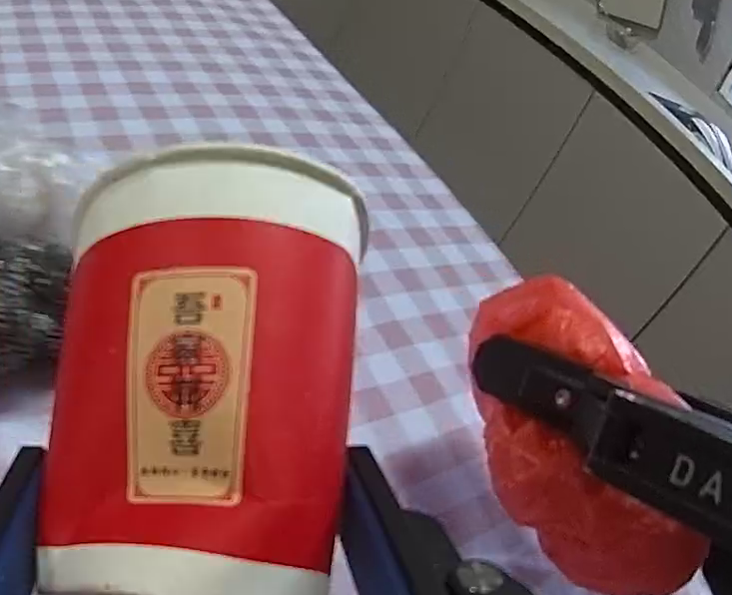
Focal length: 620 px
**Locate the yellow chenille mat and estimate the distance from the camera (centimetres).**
No yellow chenille mat in view, so I can't say.

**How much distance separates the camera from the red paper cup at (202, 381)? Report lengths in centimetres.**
About 9.3cm.

